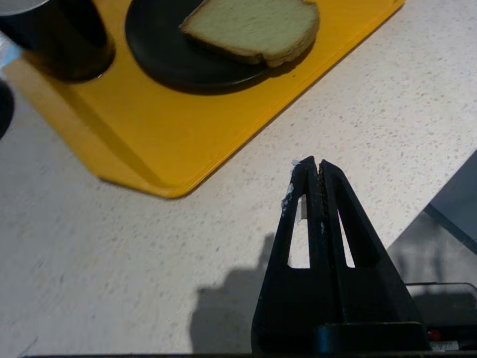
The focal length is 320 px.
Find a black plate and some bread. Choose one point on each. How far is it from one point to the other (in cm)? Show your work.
Black plate: at (186, 67), depth ≈ 34.7 cm
Bread: at (257, 30), depth ≈ 34.8 cm
Offset in the image plane ≈ 8.7 cm
Depth offset = 34.8 - 34.7 = 0.1 cm
Total distance = √(offset in the image plane² + depth offset²) = √(8.7² + 0.1²) = 8.7 cm
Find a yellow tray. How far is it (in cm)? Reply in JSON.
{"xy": [151, 135], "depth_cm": 33.5}
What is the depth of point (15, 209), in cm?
30.7
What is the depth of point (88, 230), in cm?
29.8
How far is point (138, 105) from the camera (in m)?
0.348
